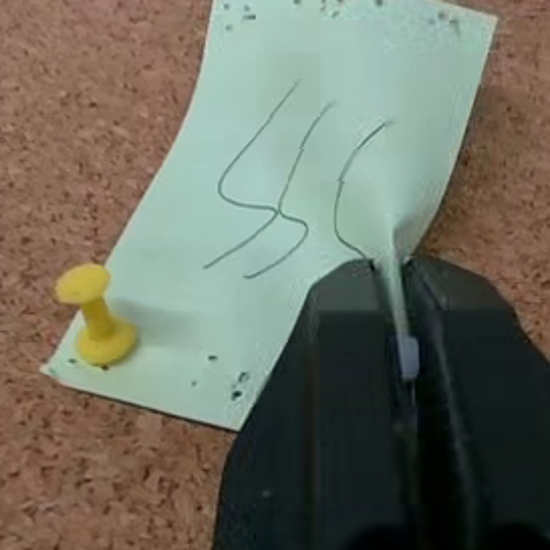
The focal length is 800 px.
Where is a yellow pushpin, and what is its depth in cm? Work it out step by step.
Position in the image: (107, 335)
Edges: (77, 266), (115, 362)
Span in the image = sqrt((115 - 77)**2 + (362 - 266)**2) = 103 px
Real span ~ 1.4 cm
Depth = focal length * real span / span in the image = 800 * 1.4 / 103 = 10.9 cm
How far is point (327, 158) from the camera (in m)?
0.114
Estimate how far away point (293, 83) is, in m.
0.121
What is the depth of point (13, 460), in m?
0.096
